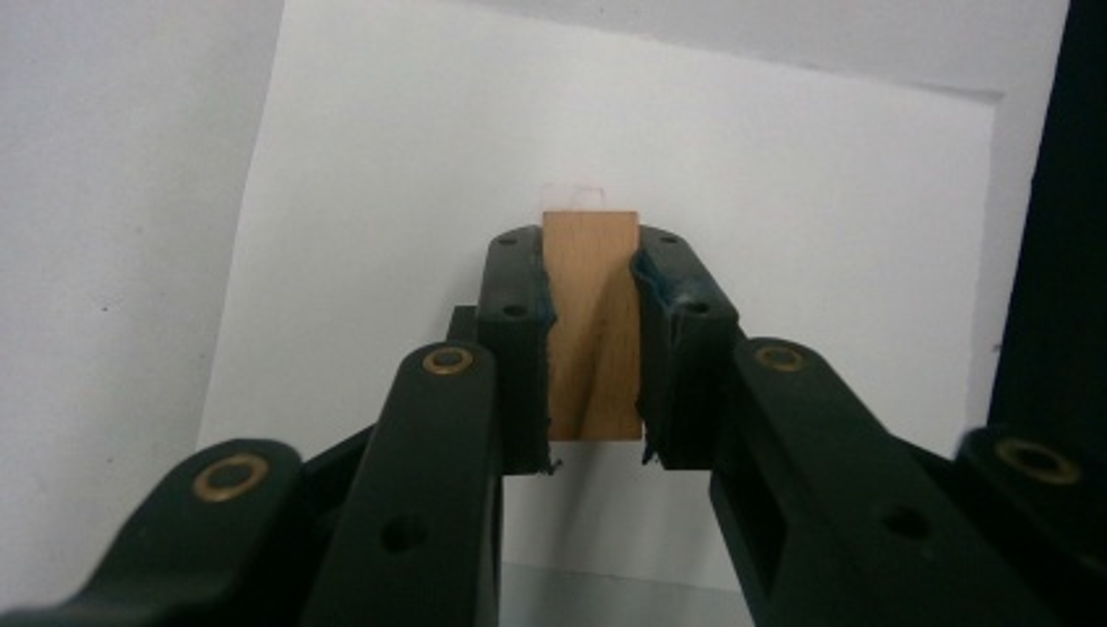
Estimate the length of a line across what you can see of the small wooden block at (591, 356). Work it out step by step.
Real span ≈ 4.0 cm
Endpoints: (591, 210), (591, 440)
Apparent span = 440 − 210 = 230 px
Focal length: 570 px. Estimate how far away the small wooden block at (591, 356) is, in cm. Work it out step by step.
Depth = focal length × real span ÷ apparent span = 570 × 4.0 ÷ 230 = 9.9 cm
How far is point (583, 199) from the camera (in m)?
0.110
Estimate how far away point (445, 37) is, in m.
0.110
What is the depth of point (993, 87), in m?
0.118
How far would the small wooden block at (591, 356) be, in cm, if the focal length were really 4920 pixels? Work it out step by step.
Depth = focal length × real span ÷ apparent span = 4920 × 4.0 ÷ 230 = 85.6 cm
